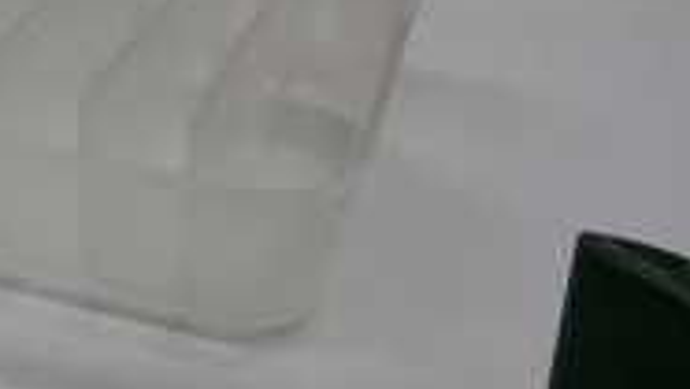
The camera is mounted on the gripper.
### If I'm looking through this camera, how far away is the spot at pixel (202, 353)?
Depth: 19.8cm.

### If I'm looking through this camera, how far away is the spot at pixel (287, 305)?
Depth: 19.5cm.

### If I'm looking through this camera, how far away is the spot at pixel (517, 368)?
Depth: 21.2cm.

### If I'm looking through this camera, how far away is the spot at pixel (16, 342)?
Depth: 19.0cm.

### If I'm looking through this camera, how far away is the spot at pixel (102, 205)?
Depth: 17.6cm.

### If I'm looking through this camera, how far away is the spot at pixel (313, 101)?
Depth: 29.8cm.

